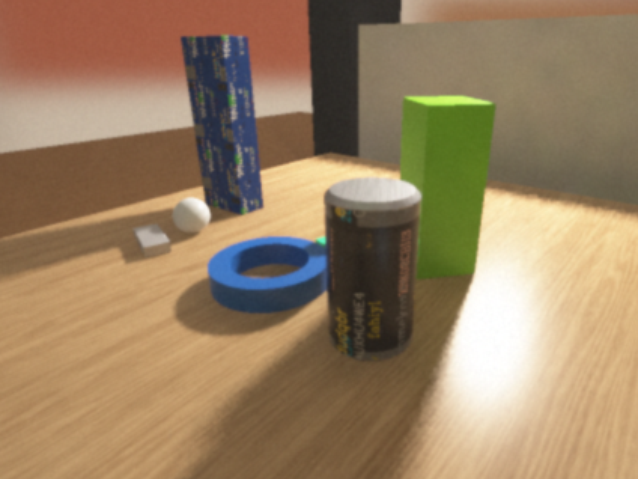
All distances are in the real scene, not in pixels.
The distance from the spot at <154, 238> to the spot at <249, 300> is 19.0 cm.
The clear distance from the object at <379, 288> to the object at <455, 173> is 7.3 cm.
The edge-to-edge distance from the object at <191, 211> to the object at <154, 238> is 1.7 cm.
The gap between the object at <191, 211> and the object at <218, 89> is 5.2 cm.
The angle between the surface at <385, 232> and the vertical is 0 degrees.
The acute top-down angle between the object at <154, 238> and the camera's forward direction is 28 degrees.
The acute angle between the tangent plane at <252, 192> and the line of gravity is 0 degrees.
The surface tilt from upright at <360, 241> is 0 degrees.
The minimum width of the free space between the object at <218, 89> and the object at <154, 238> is 10.3 cm.
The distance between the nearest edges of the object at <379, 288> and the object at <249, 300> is 4.2 cm.
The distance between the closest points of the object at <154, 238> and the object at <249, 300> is 8.5 cm.
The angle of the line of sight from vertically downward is 67 degrees.
